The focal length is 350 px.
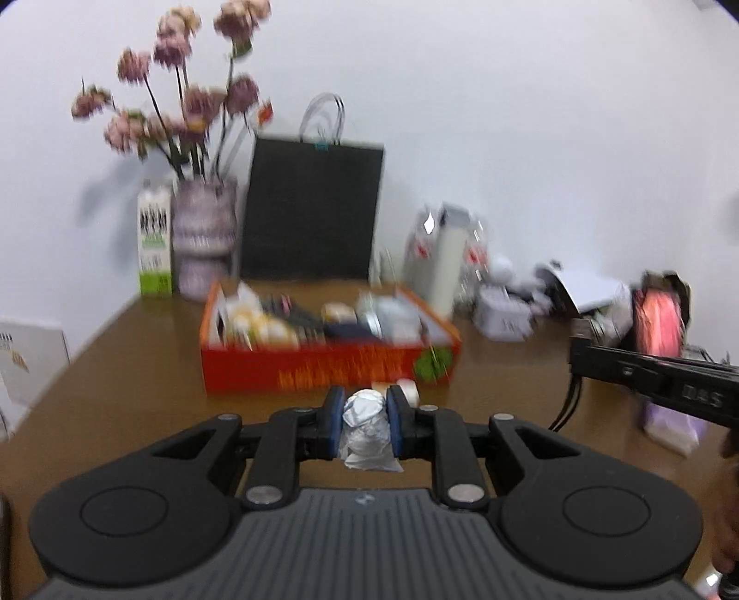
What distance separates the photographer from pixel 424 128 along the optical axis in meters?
0.680

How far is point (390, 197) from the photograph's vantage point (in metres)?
0.728

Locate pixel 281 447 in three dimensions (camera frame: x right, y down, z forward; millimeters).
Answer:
(-21, 34, 78)

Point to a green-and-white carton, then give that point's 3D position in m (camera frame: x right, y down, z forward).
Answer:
[154,240], at (-0.418, -0.133, 0.571)

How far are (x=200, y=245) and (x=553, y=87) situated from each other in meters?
0.923

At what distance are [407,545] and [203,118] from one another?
0.575m

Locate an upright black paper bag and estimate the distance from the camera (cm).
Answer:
(311, 207), 60.8 cm

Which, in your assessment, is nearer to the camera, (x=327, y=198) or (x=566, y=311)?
(x=327, y=198)

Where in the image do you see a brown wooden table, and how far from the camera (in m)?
(138,360), 0.391 m

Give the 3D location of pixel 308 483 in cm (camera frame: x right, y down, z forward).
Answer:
(-5.2, 15.2, 27.1)

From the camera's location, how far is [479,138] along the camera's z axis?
70.4 cm

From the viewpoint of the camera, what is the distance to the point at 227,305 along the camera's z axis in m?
0.489

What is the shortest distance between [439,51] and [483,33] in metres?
0.142

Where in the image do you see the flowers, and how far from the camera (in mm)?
(202, 105), 417 mm

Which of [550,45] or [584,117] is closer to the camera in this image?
[550,45]

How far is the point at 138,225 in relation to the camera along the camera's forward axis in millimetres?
549

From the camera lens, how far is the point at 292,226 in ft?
2.010

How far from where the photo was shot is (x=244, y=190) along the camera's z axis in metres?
0.646

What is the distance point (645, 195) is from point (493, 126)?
0.646 meters

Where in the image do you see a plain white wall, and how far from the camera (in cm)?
[508,93], 66.7 cm

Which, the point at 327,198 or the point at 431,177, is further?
the point at 431,177

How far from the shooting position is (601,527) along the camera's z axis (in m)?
0.041
